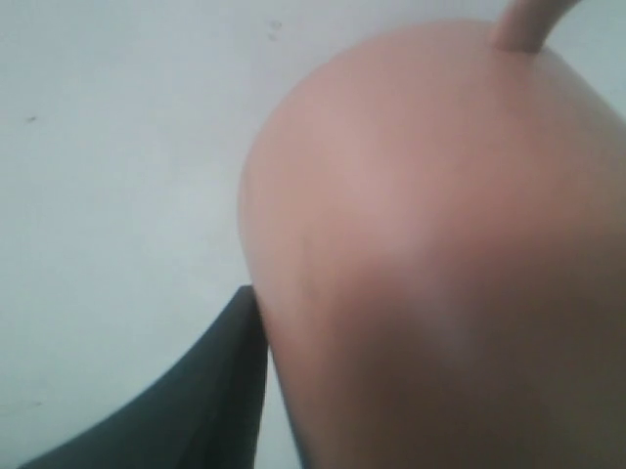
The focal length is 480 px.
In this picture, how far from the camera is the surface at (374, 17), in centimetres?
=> 10.8 cm
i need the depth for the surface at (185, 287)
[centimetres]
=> 14.9 cm
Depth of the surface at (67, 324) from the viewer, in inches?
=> 5.9 in
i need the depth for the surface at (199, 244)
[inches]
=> 5.5 in
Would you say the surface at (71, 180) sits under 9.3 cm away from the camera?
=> no
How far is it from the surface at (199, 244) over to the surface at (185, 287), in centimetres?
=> 1.8 cm
